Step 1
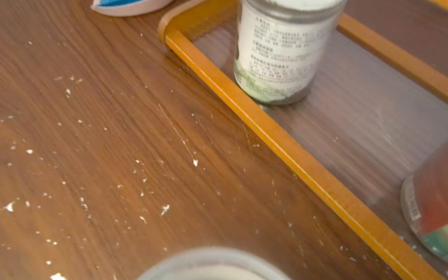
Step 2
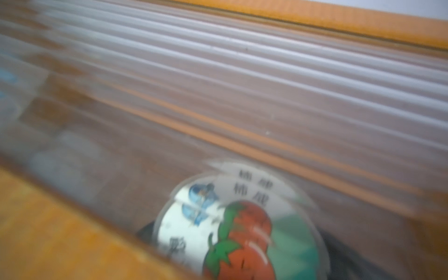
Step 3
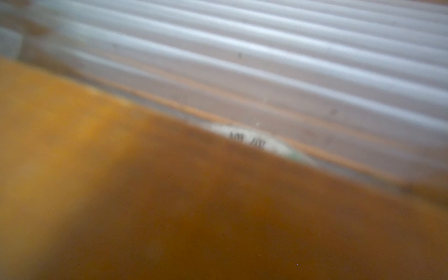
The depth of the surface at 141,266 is 8.7 cm.
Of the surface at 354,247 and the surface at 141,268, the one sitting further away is the surface at 354,247.
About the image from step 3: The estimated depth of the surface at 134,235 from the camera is 12.1 cm.
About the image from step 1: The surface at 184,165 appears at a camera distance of 27.9 cm.
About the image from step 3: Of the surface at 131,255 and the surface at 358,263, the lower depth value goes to the surface at 358,263.
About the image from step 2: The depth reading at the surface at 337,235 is 17.0 cm.
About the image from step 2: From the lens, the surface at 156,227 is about 8.8 cm away.
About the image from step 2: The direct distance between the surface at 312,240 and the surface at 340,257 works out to 1.9 cm.
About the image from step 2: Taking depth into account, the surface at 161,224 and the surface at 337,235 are 18.4 cm apart.
